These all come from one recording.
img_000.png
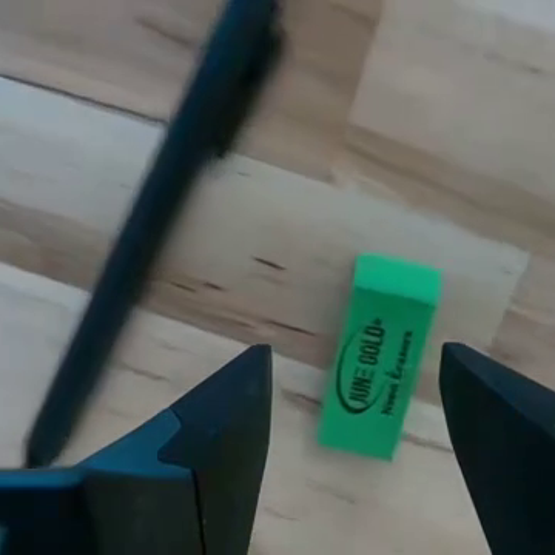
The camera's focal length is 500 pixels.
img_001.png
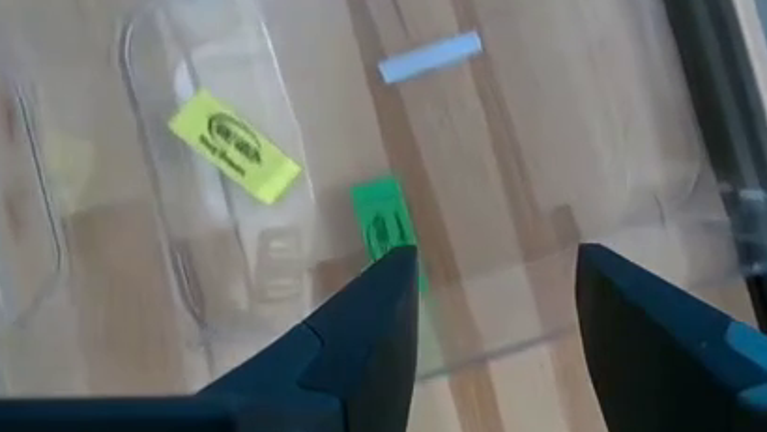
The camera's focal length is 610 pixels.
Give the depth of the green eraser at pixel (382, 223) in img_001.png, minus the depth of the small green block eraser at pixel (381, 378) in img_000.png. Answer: 5 inches
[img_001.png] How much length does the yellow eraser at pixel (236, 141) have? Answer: about 2 inches
